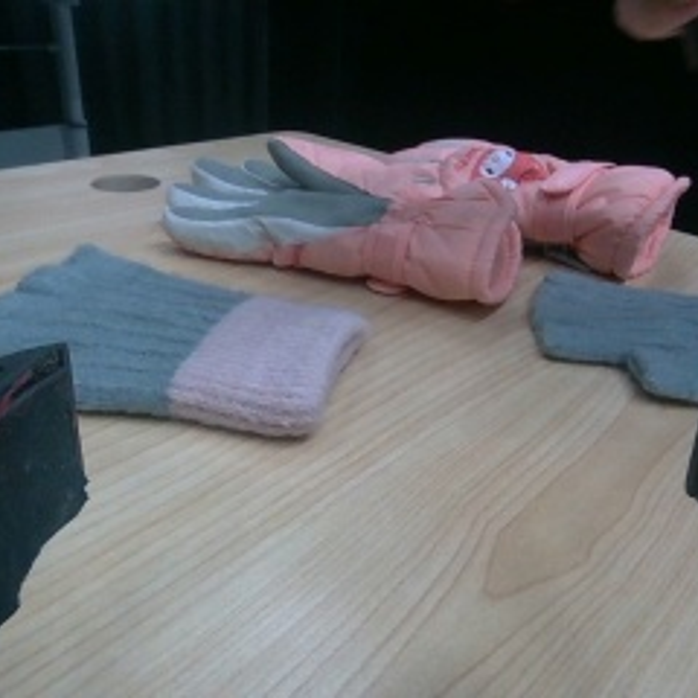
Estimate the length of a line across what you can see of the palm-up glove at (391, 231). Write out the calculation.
Real size ≈ 18.8 cm
Edge pixels: (171, 206), (518, 246)
Apparent size = √((518 − 171)² + (246 − 206)²) = 349 px
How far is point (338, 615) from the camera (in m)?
0.155
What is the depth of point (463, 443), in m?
0.218
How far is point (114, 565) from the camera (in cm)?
16.4
